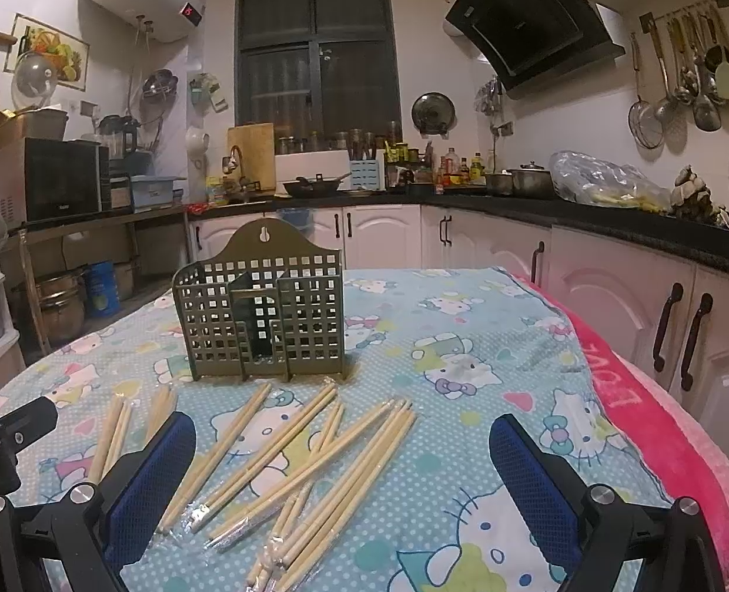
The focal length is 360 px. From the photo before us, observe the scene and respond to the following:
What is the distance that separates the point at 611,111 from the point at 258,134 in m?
2.03

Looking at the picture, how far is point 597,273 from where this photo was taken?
0.53 metres

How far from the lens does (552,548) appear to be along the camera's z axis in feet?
0.20

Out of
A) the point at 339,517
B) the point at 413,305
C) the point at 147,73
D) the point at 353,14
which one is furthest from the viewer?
the point at 353,14

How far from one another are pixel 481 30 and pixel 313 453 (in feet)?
6.31

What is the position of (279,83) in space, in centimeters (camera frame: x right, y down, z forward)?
(-59.1, -156.8, 225.8)

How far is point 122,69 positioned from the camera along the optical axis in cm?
140.0

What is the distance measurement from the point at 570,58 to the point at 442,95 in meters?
1.24

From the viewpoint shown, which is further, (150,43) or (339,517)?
(150,43)

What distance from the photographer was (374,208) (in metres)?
1.83

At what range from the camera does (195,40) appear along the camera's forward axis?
5.902ft

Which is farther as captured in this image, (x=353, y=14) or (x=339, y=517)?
(x=353, y=14)

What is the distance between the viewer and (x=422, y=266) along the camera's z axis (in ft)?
6.29

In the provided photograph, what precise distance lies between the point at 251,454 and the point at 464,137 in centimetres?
244.9

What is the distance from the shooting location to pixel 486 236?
104.8cm

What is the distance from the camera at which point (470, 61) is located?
6.897 ft

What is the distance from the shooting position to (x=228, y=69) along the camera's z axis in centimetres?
204.0

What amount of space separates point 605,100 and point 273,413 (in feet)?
4.78

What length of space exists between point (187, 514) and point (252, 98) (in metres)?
2.71

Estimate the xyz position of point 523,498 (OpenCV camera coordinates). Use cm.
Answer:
(4.5, 5.4, 8.1)

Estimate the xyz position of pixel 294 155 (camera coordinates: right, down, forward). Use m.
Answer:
(-0.454, -0.945, 2.265)

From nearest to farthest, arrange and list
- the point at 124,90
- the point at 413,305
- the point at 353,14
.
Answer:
1. the point at 413,305
2. the point at 124,90
3. the point at 353,14

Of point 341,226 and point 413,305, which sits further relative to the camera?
point 341,226
